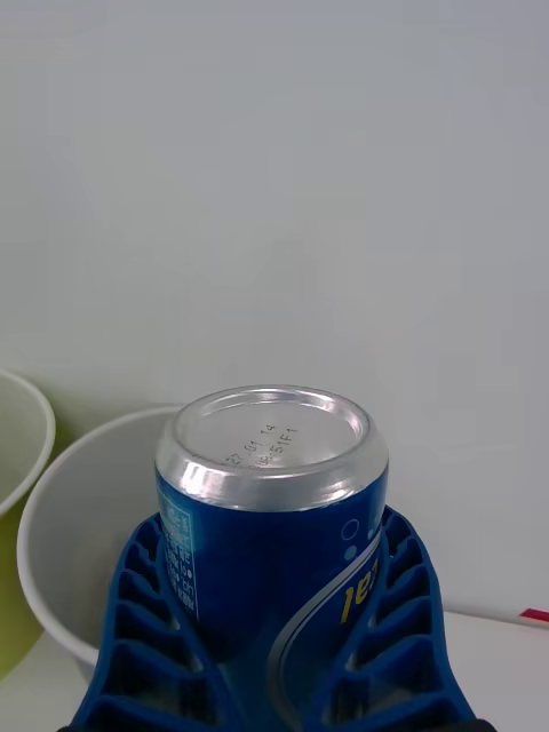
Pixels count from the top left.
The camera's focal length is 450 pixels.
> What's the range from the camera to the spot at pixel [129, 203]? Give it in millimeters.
~289 millimeters
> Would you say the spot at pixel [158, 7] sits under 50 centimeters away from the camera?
yes
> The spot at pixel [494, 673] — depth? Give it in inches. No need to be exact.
~18 inches
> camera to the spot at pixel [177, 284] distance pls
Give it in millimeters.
~319 millimeters
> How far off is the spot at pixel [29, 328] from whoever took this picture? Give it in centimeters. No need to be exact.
~36 centimeters
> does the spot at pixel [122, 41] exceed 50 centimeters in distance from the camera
no
